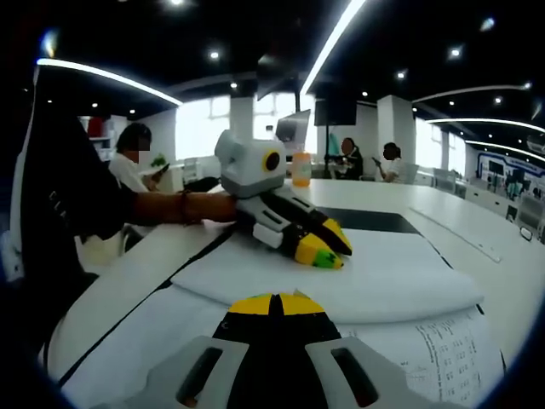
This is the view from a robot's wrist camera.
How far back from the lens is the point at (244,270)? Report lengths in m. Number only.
0.170
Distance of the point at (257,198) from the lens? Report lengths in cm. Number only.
21.9
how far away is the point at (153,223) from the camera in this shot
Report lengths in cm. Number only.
29.5
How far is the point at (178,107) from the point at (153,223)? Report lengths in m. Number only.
5.035
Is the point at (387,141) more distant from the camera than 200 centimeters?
Yes
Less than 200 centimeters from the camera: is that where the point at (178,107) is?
No
